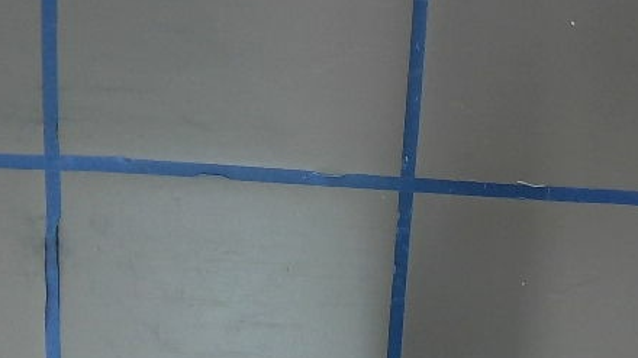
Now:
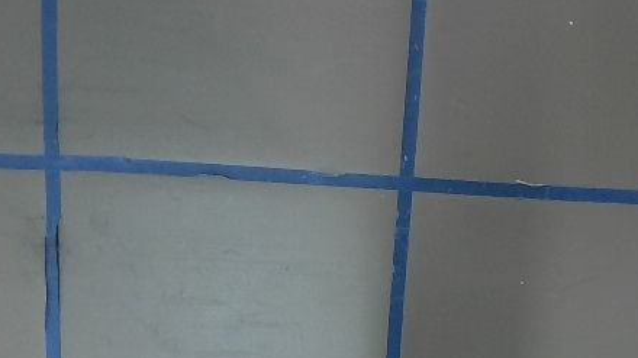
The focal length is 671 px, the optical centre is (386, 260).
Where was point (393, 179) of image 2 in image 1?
[394, 179]
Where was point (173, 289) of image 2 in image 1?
[173, 289]
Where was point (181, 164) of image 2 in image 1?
[182, 164]
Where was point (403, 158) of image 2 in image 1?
[404, 159]
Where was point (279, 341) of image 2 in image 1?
[279, 342]
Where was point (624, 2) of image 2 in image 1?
[626, 2]
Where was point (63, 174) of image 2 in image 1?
[63, 174]
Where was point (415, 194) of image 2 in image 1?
[416, 195]
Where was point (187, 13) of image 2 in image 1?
[188, 13]
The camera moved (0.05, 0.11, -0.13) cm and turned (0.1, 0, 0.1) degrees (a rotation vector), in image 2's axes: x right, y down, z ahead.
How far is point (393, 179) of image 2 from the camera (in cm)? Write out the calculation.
Same point in image 1: (394, 179)
Lens distortion: small
Without the rotation = (394, 179) rotated by (-0.1, 0, -0.1) degrees = (394, 180)
Parallax in x = 394 - 393 = 1 px, too small to triangulate
Estimated depth ~ 46.3 cm
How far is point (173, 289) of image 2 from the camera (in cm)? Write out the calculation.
Same point in image 1: (173, 289)
Lens distortion: small
Without the rotation = (173, 289) rotated by (-0.1, 0, -0.1) degrees = (173, 291)
Parallax in y = 291 - 289 = 2 px, too small to triangulate
Estimated depth ~ 47.2 cm
